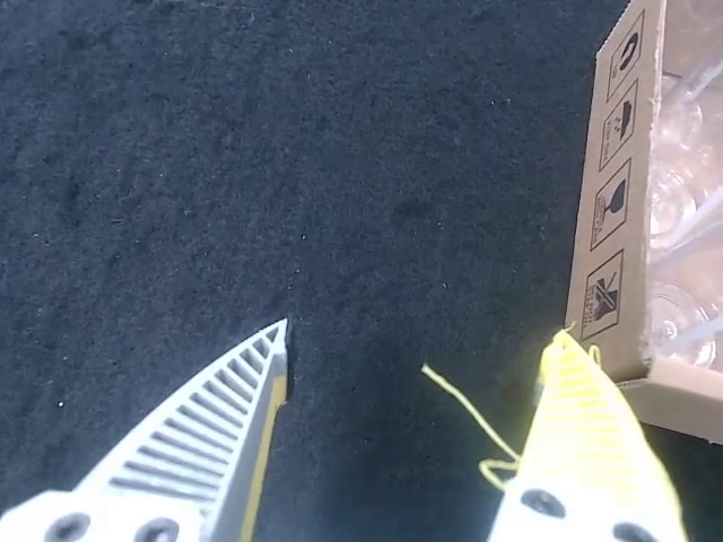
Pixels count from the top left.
<question>The spot at pixel x=208, y=489 vs the spot at pixel x=494, y=364, which is nearer the lens?</question>
<answer>The spot at pixel x=208, y=489.</answer>
<question>what depth is the spot at pixel x=270, y=258 at
Use m.</question>
<answer>0.18 m.</answer>
<question>Which lies at a shorter distance from the camera: the spot at pixel x=391, y=136 or the spot at pixel x=612, y=475?</question>
<answer>The spot at pixel x=612, y=475.</answer>
<question>So how far away from us is the spot at pixel x=28, y=472 in this picture? Use m.</question>
<answer>0.15 m.</answer>
